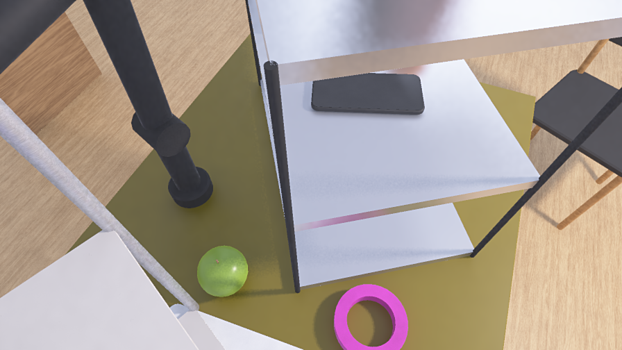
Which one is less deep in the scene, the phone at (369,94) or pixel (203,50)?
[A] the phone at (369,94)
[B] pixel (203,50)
[A]
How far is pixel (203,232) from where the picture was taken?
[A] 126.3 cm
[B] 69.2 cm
[B]
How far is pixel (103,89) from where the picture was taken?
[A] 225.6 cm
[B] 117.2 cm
[A]
